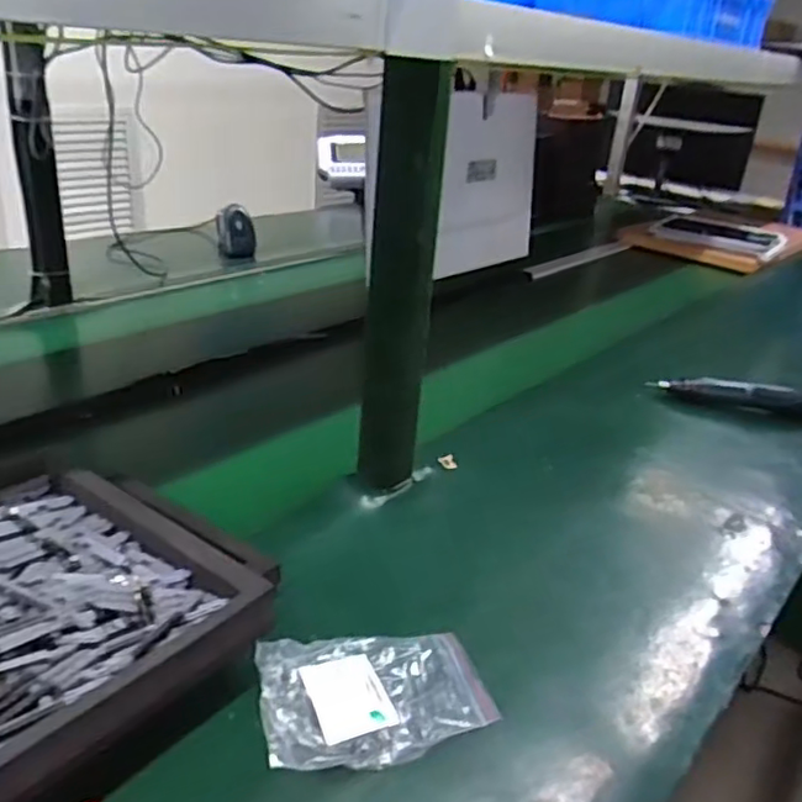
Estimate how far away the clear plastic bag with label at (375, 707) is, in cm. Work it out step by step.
Edge pixels: (259, 716), (497, 707)
True size ~ 16.6 cm
Size in pixels = sqrt((497 - 259)**2 + (716 - 707)**2) = 238 px
Focal length ~ 730 px
Distance from the camera = focal length * true size / size in pixels = 730 * 16.6 / 238 = 50.9 cm
